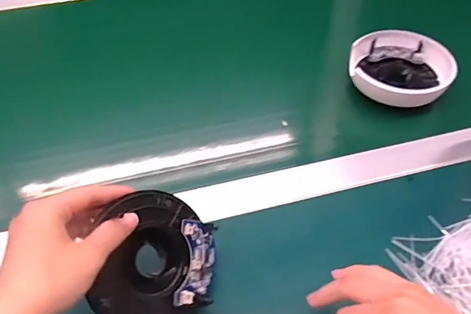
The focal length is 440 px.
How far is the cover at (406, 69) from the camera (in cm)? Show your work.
Opposite edges: (348, 68), (458, 68)
Real size ≈ 12.9 cm
Size in the image = 458 - 348 = 110 px
Distance from the camera = focal length · real size / size in the image = 440 · 12.9 / 110 = 51.6 cm
